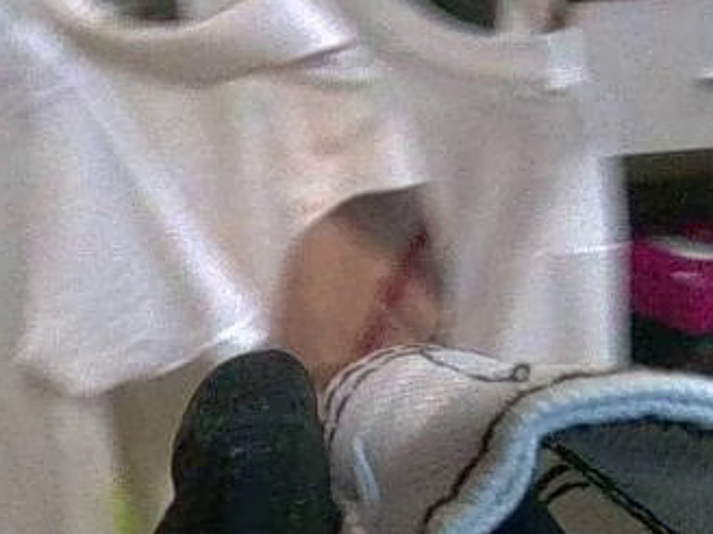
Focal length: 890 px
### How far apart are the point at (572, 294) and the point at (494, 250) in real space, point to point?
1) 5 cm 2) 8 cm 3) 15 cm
1

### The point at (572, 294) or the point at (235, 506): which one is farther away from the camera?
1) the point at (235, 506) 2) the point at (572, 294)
2

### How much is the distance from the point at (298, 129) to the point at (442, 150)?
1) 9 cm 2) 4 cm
1

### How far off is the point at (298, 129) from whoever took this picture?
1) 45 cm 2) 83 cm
1

